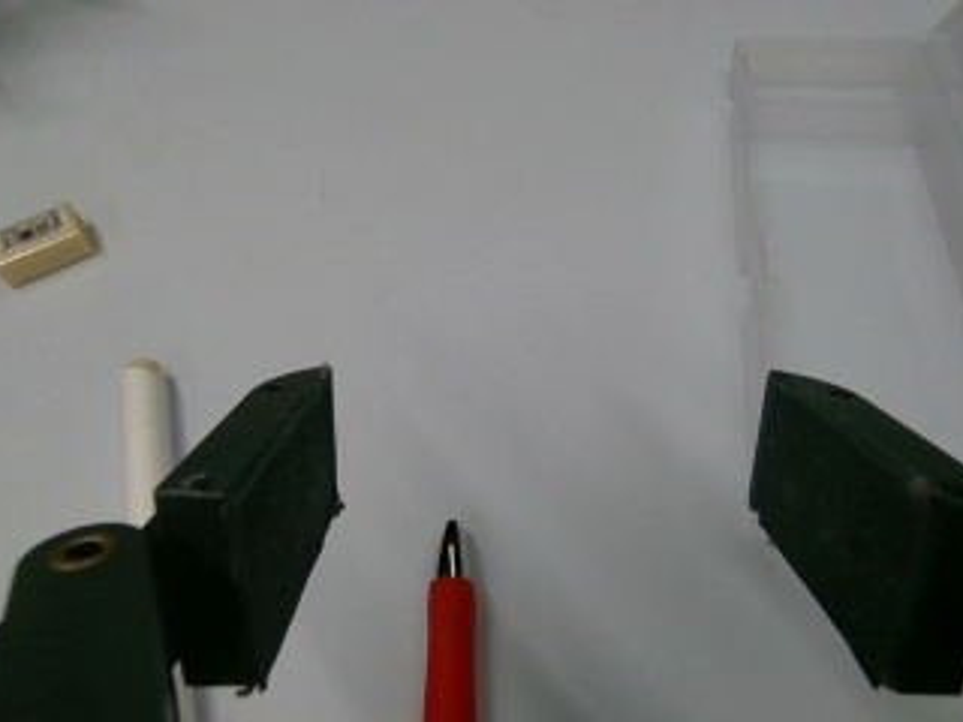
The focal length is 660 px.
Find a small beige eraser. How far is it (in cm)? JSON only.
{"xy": [40, 245], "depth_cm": 24.5}
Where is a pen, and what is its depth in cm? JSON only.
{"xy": [452, 600], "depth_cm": 15.4}
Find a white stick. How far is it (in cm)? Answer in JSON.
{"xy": [145, 398], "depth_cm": 19.9}
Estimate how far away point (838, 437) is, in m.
0.07
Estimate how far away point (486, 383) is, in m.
0.20
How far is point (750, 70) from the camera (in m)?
0.29
